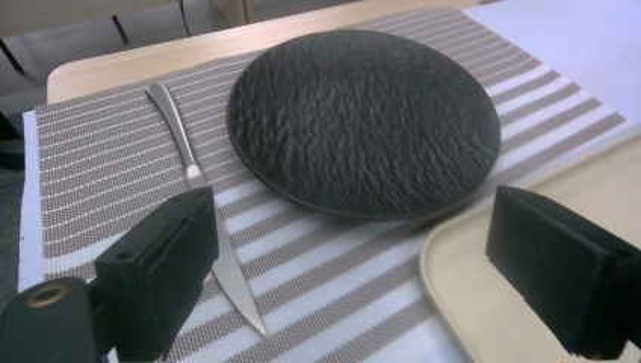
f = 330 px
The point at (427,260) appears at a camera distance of 196mm.
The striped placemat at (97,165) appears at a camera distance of 240mm.
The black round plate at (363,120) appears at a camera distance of 262mm.
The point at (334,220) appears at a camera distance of 219mm.
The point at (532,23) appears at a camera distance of 381mm.
